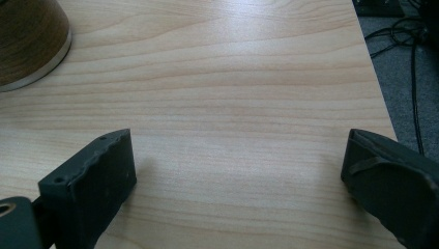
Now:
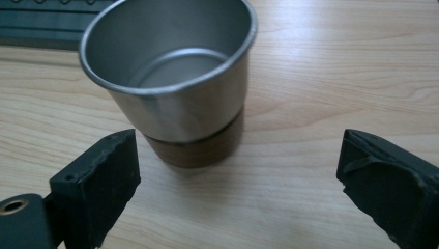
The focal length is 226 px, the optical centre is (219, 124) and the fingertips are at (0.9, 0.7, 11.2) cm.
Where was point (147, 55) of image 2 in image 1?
out of view
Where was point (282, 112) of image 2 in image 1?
[127, 26]
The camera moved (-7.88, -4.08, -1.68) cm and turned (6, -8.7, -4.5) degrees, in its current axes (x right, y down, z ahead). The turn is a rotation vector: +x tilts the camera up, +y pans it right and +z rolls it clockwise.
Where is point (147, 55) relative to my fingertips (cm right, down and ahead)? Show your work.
Match in image 1: out of view, so can't triangulate
Estimated depth: about 13.7 cm
Right of the camera = (x - centre x) * depth / focal length = (147 - 219) * 13.7 / 226 = -4.4 cm
Down from the camera = (y - centre y) * depth / focal length = (55 - 124) * 13.7 / 226 = -4.2 cm
From the fingertips = (right, down, depth) - fingertips = (-4.4, -4.2, 13.7) - (0.9, 0.7, 11.2) = (-5.3, -4.9, 2.5) cm
If I closed now, would that point be between the fingertips? no
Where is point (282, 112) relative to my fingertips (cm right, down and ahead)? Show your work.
Match in image 1: (127, 26)
Lens distortion: small
Corrected for the turn = (127, 26) rotated by (-6, 8.7, 4.5) degrees = (174, 52)
Parallax in x = 174 - 282 = -108 px
Pixels from centre = 174 - 219 = -45 px
Depth = (focal length * move right - pixels from centre * move ahead) / parallax = (226 * (-7.88) - (-45) * (-1.68)) / (-108) = (-1780.88 - 75.6) / (-108) = -1856.48 / (-108) = 17.2 cm
Right of the camera = (x - centre x) * depth / focal length = (282 - 219) * 17.2 / 226 = 4.8 cm
Down from the camera = (y - centre y) * depth / focal length = (112 - 124) * 17.2 / 226 = -0.9 cm
From the fingertips = (right, down, depth) - fingertips = (4.8, -0.9, 17.2) - (0.9, 0.7, 11.2) = (3.9, -1.6, 6.0) cm
If I closed now, would that point be between the fingertips? no
